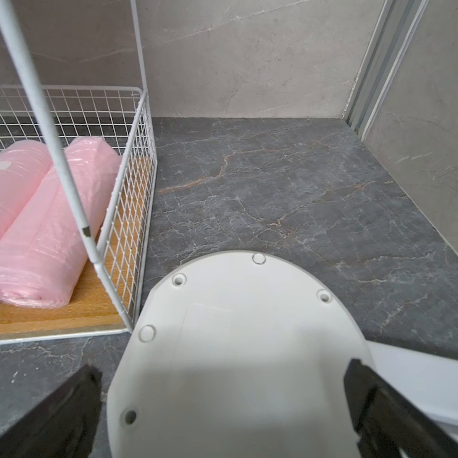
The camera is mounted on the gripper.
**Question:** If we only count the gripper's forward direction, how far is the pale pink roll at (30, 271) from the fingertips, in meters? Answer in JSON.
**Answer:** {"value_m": 0.063}

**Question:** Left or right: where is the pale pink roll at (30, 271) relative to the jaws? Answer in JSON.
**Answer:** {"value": "left"}

